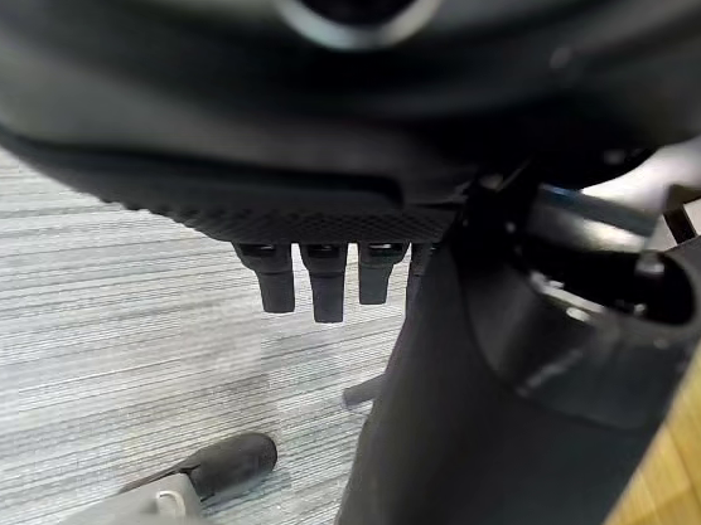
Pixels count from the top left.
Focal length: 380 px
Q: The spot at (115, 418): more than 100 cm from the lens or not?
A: No.
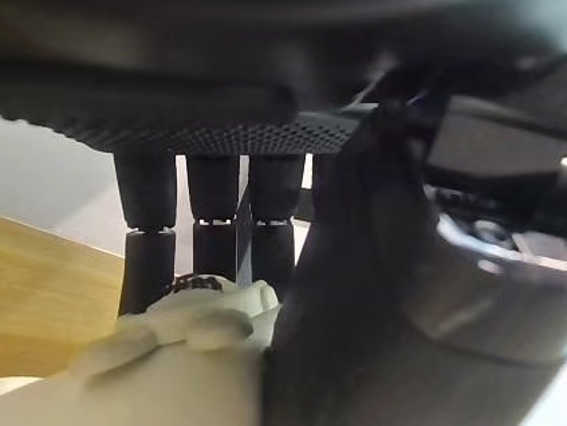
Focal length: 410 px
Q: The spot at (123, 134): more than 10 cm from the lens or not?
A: No.
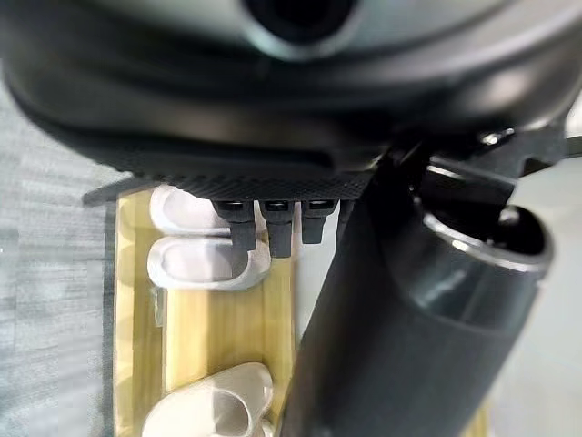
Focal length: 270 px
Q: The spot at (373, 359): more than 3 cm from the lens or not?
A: Yes.
